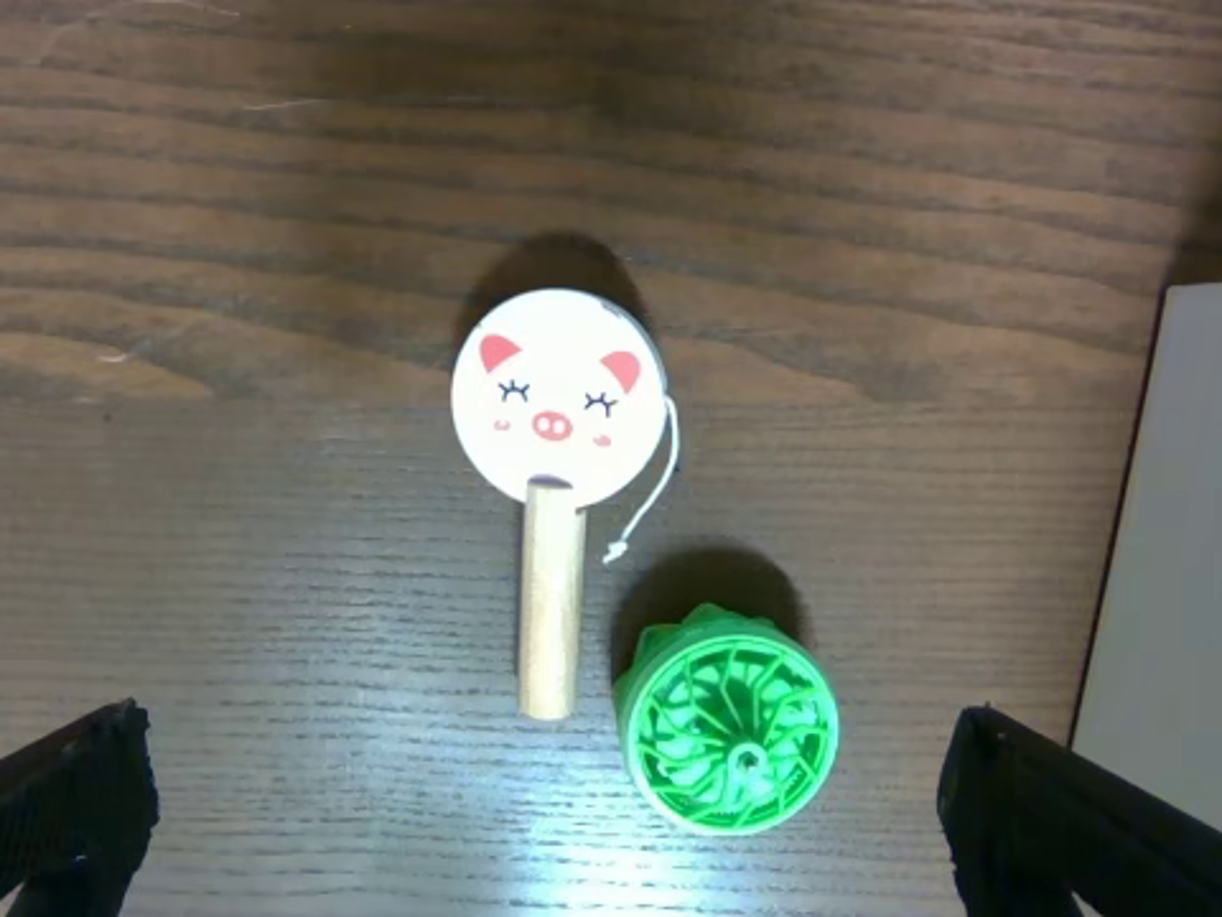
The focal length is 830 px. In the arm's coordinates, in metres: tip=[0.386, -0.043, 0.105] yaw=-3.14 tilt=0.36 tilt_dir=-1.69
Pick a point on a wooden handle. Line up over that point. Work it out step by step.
Wooden handle: at (556, 520)
Where the gripper would land: (510, 546)
Offset right in the image ≈ 0.010 m
Offset up in the image ≈ 0.010 m
Image right, in the arm's axes = (cos(yaw), sin(yaw)) = (cos(-3.14), sin(-3.14)) = (-1.000, -0.002)
Image up, in the arm's axes = (-sin(yaw), cos(yaw)) = (0.002, -1.000)
Move = offset right × image right + offset up × image up = 0.010 × (-1.000, -0.002) + 0.010 × (0.002, -1.000) = (-0.010, -0.010) m
Goal = tip + move = (0.386, -0.043) + (-0.010, -0.010) = (0.376, -0.053) m
Distance to move = √((-0.010)² + (-0.010)²) = 0.014 m
Lined up before moving (within 0.02 m)? 0.014 < 0.02, so yes
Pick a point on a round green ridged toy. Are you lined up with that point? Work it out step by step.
Round green ridged toy: at (724, 699)
Where the gripper would land: (510, 546)
Offset right in the image ≈ 0.049 m
Offset up in the image ≈ -0.030 m
Image right, in the arm's axes = (cos(yaw), sin(yaw)) = (cos(-3.14), sin(-3.14)) = (-1.000, -0.002)
Image up, in the arm's axes = (-sin(yaw), cos(yaw)) = (0.002, -1.000)
Move = offset right × image right + offset up × image up = 0.049 × (-1.000, -0.002) + (-0.030) × (0.002, -1.000) = (-0.049, 0.030) m
Goal = tip + move = (0.386, -0.043) + (-0.049, 0.030) = (0.337, -0.013) m
Distance to move = √((-0.049)² + 0.030²) = 0.057 m
Lined up (within 0.02 m)? 0.057 ≥ 0.02, so no
